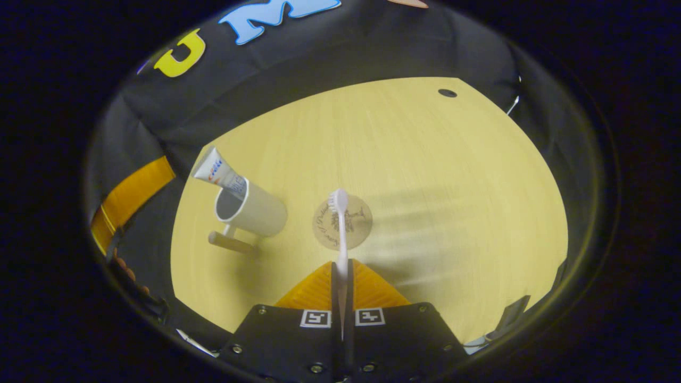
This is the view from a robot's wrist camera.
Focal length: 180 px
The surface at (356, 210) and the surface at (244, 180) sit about 17.4 centimeters from each other.
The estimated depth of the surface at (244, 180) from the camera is 21.9 centimeters.
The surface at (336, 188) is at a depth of 29.7 centimeters.
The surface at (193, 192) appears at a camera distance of 49.9 centimeters.
